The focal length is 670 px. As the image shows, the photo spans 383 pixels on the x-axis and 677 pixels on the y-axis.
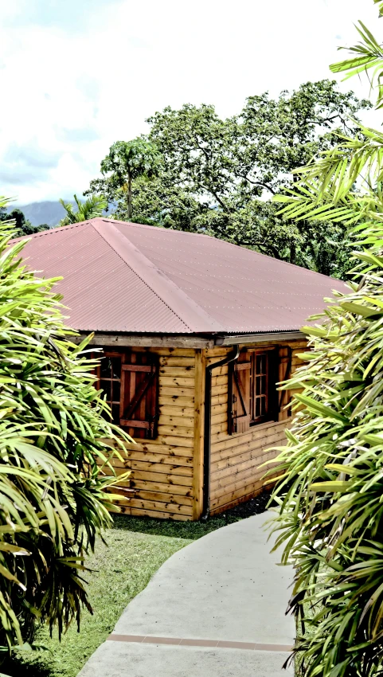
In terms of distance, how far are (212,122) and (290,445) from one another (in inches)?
1218

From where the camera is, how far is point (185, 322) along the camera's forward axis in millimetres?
9477

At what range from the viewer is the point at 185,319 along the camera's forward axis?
9.60m

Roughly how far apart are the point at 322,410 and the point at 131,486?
24.7 feet

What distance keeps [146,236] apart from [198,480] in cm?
634

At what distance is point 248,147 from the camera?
104 ft

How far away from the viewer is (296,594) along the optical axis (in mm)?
3732

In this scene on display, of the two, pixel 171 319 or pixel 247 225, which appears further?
pixel 247 225

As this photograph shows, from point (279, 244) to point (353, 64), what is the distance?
27293 mm

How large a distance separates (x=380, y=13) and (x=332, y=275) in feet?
99.6

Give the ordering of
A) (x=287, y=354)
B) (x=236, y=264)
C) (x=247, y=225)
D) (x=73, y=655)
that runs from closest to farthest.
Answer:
(x=73, y=655)
(x=287, y=354)
(x=236, y=264)
(x=247, y=225)

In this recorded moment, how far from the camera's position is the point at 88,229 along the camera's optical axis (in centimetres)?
1425

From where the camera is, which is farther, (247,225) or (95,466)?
(247,225)

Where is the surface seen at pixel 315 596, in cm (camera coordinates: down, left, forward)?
(122, -59, 317)

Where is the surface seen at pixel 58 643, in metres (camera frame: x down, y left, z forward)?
(2.61, 1.14, 5.72)

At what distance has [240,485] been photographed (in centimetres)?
1097

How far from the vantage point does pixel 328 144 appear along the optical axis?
103 ft

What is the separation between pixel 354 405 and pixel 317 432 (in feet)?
0.82

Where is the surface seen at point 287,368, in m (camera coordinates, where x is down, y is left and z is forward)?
(0.57, -1.83, 12.70)

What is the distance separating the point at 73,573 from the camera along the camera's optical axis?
4.36m

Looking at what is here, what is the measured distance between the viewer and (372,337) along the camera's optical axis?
2.99 meters

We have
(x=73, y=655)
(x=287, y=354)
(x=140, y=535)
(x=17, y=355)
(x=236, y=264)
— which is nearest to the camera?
(x=17, y=355)

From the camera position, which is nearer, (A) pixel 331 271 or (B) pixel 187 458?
(B) pixel 187 458
